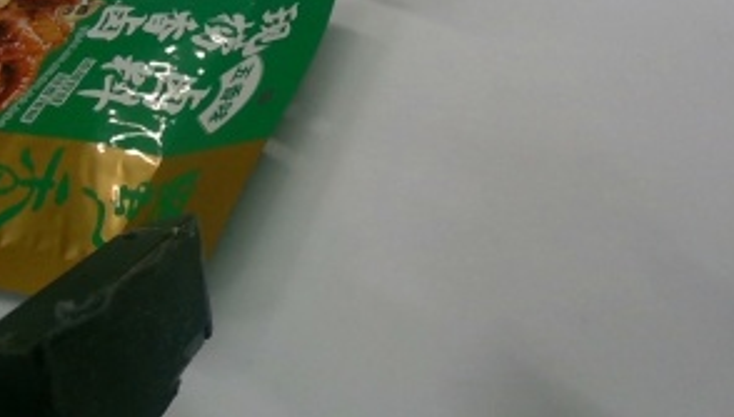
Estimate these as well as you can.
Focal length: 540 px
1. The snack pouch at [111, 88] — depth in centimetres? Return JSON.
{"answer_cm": 22.7}
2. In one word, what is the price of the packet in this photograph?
Unknown
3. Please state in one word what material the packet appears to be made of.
Plastic
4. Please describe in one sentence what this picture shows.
The picture shows part of a shiny green and gold food packet with Chinese characters lying on a plain whitish surface, with a dark gripper finger in the lower left corner.
